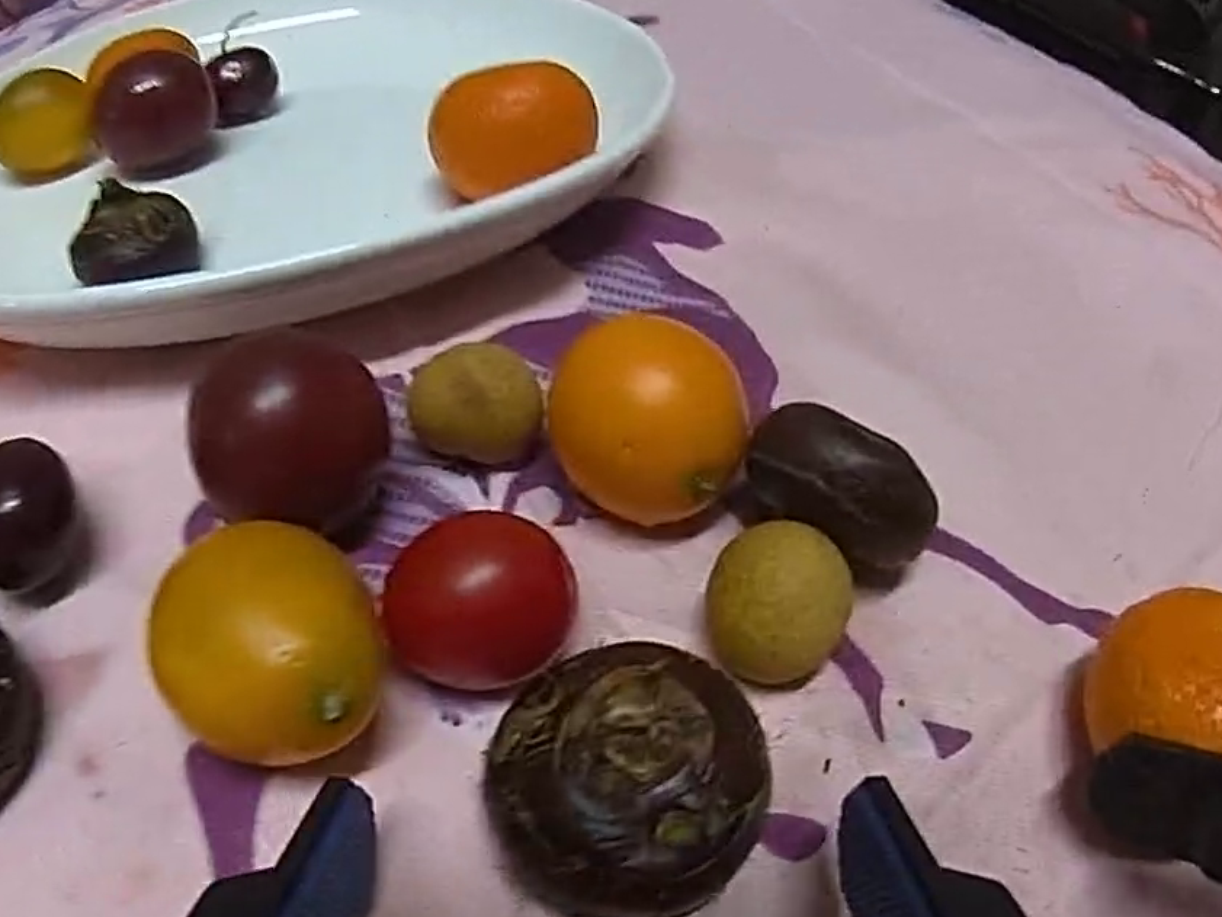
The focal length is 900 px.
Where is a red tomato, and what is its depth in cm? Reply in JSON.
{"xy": [480, 599], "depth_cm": 13.4}
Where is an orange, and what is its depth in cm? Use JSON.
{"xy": [512, 127], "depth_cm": 20.4}
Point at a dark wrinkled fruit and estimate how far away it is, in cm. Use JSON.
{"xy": [628, 781], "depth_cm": 12.0}
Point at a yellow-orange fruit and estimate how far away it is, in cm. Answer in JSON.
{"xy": [265, 643], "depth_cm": 11.8}
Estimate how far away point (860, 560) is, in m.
0.15
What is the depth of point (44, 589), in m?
0.15
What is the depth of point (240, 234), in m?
0.22
